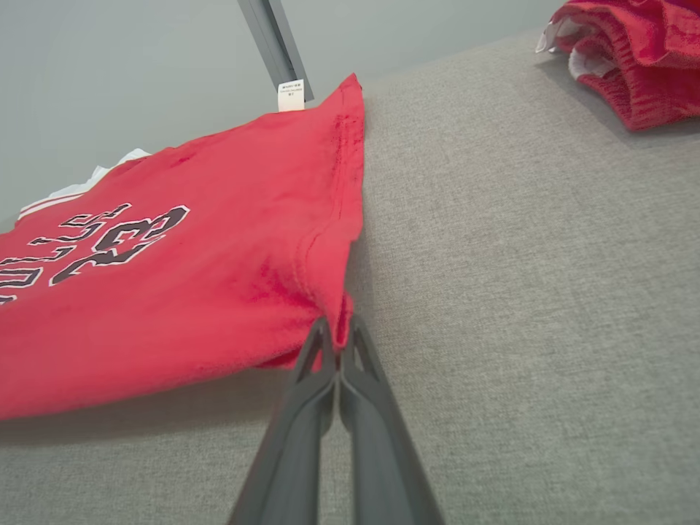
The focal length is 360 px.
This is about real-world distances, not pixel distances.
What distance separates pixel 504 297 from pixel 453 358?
36mm

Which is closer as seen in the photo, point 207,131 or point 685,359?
point 685,359

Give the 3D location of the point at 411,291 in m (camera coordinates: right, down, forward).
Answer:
(0.029, 0.014, 0.173)

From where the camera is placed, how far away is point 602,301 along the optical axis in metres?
0.147

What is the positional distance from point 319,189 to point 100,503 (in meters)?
0.195

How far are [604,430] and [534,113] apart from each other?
20.3 centimetres

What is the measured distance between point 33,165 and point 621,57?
106.4 centimetres

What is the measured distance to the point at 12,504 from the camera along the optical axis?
0.506 feet

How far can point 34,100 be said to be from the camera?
2.286 feet

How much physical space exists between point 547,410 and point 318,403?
0.318 feet

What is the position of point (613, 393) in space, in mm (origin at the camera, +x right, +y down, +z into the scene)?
(92, 46, 125)

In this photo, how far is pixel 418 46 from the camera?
25.94 inches

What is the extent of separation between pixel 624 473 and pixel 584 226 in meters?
0.107

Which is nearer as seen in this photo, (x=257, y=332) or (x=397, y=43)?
(x=257, y=332)

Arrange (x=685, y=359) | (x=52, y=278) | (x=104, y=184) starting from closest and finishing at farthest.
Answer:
(x=685, y=359), (x=52, y=278), (x=104, y=184)

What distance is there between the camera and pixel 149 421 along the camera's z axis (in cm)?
16.6

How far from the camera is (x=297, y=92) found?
1.144ft

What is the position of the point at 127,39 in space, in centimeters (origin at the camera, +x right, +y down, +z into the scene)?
(-39.9, -40.2, 63.8)

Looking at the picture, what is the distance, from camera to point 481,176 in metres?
0.214

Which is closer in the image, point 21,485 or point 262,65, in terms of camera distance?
point 21,485

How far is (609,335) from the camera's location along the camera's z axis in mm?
138

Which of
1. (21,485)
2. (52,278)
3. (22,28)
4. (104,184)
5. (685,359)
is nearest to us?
(685,359)

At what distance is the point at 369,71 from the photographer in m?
0.679
